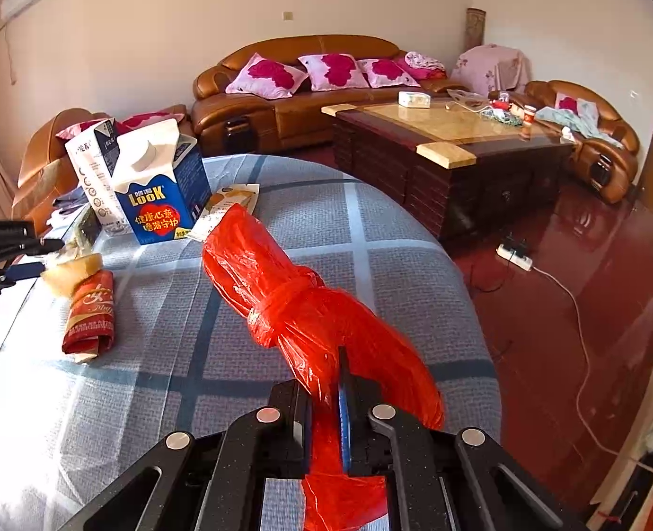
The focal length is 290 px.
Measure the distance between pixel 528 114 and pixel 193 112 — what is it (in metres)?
2.145

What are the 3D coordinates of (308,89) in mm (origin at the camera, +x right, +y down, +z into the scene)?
(-129, -1332, 1926)

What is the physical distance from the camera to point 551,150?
1026 millimetres

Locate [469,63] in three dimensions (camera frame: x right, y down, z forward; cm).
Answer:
(163.7, -234.5, 247.0)

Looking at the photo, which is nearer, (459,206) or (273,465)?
(273,465)

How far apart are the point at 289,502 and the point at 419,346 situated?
0.105 meters

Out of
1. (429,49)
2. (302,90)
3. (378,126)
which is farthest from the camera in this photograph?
(429,49)

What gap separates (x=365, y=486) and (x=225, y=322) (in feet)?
0.436

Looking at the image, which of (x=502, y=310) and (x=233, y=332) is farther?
(x=502, y=310)

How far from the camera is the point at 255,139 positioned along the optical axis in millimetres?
1665

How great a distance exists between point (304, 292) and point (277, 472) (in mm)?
73

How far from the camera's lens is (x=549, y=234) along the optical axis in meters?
1.196

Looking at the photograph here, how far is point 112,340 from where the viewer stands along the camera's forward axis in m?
0.170

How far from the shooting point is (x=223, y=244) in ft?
0.455

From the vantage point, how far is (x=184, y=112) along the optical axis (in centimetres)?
181.0

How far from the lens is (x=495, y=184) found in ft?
3.071

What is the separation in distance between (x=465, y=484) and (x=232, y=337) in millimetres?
155

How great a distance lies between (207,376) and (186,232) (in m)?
0.154

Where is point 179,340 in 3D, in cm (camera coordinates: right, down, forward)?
(-9.8, 4.9, 17.3)

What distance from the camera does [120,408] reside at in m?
0.135

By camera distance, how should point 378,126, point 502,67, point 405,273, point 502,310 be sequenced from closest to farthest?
point 405,273 → point 502,310 → point 378,126 → point 502,67

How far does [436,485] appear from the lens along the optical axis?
0.046 m

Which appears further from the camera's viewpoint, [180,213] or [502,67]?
[502,67]
